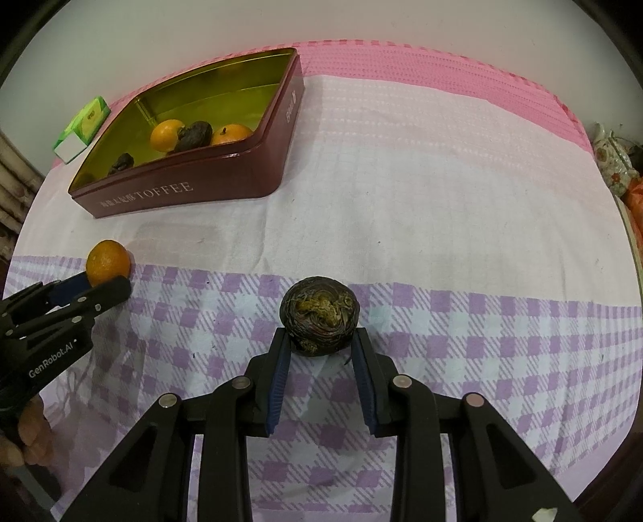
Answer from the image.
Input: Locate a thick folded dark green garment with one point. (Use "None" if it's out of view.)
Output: None
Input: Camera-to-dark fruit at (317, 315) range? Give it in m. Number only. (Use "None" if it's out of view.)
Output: 0.110
